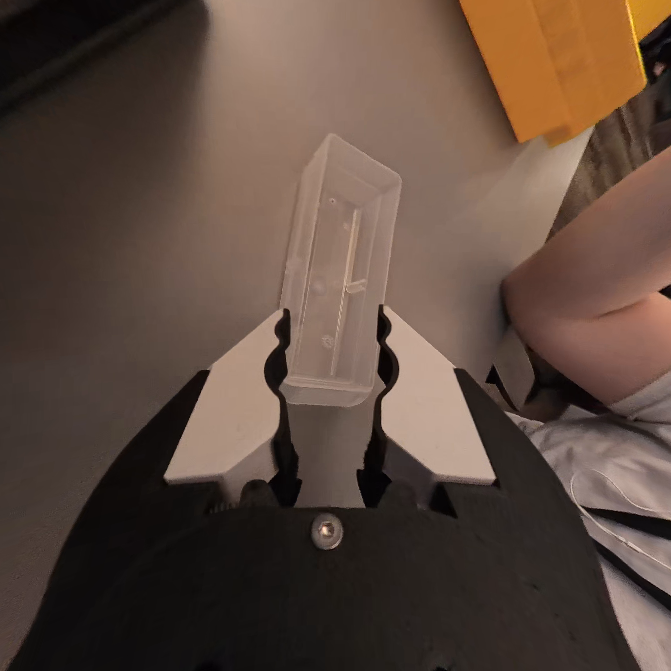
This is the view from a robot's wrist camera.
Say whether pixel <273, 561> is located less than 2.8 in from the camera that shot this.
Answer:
yes
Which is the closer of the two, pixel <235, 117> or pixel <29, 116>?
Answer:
Pixel <29, 116>.
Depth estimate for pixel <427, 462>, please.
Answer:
Maybe 2.6 in.
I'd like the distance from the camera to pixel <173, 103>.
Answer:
It's about 5.9 in away.
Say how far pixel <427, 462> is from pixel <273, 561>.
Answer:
Somewhere around 1.5 in.
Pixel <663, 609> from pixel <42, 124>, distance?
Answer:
About 19.7 in.
